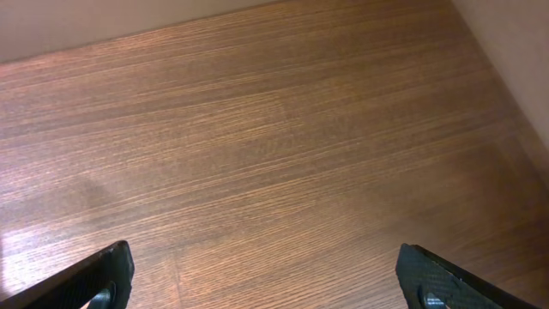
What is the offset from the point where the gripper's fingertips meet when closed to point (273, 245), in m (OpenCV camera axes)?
(0.002, 0.066, 0.209)

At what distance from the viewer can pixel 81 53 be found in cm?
35.7

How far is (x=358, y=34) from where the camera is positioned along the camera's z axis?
0.402 meters

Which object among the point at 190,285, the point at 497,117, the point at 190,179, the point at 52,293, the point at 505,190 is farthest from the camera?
the point at 497,117

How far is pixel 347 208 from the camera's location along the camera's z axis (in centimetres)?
32.3

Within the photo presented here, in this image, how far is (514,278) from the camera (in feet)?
1.027

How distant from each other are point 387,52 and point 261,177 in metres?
0.257

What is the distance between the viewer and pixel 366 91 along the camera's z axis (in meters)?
0.373

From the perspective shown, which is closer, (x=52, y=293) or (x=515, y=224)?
(x=52, y=293)

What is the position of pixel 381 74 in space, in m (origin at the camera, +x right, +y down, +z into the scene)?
(0.151, -0.109, 0.384)

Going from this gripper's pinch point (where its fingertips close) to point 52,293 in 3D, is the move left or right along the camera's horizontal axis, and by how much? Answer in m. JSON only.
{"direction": "left", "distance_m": 0.048}

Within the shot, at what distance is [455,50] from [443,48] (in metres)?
0.018

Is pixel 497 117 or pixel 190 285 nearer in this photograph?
pixel 190 285

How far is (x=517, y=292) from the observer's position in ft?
1.013

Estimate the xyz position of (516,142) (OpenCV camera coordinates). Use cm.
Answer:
(32.7, -1.5, 36.8)

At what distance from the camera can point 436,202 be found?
0.333 metres

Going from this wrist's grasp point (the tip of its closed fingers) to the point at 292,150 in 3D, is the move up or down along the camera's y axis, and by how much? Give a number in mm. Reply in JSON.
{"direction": "up", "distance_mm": 38}

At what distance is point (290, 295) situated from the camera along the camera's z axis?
290mm

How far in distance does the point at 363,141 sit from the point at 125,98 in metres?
0.301

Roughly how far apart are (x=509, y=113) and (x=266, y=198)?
1.169ft

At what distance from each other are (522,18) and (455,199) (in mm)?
254

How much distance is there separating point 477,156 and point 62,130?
0.514 metres

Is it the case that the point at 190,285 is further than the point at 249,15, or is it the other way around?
the point at 249,15

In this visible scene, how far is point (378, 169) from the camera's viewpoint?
340mm

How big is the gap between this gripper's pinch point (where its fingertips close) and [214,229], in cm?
22.4

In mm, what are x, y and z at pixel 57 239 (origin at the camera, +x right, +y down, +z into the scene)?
(-225, 90, 289)

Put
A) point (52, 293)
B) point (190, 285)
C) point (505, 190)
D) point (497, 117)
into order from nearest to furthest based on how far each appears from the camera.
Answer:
1. point (52, 293)
2. point (190, 285)
3. point (505, 190)
4. point (497, 117)
